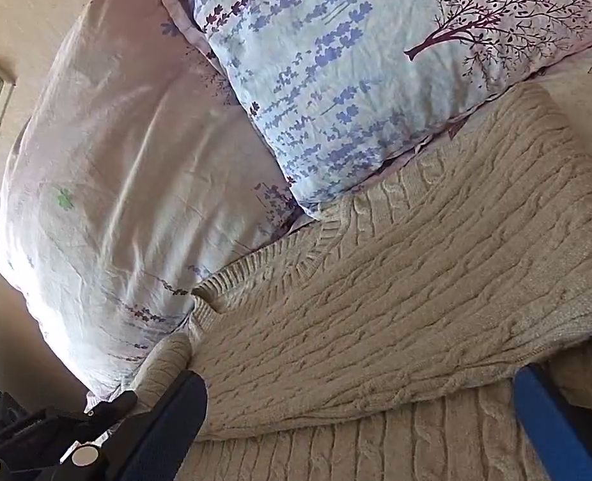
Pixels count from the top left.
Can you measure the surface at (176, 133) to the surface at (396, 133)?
19.8 cm
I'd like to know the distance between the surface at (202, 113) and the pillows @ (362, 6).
17.4 cm
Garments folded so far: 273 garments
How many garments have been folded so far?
So far, 273 garments have been folded.
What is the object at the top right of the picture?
A pillow
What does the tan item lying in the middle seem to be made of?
It seems to be made of knitted yarn.
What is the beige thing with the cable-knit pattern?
A knitted sweater
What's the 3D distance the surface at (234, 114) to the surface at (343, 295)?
20.8 cm
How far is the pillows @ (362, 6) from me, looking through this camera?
22.1 cm
